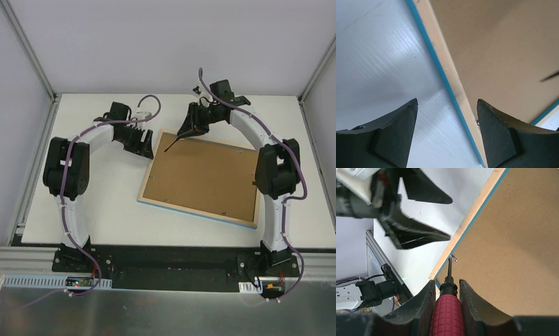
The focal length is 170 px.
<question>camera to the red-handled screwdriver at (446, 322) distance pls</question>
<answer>9.6 cm</answer>
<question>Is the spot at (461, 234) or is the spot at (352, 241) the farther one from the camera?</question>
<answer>the spot at (352, 241)</answer>
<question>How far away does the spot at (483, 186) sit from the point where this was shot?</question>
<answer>25.0 cm</answer>
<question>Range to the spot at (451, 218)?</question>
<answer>34.3 cm</answer>
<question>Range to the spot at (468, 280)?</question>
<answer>32.8 cm</answer>
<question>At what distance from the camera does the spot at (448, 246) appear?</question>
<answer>34.3 cm</answer>
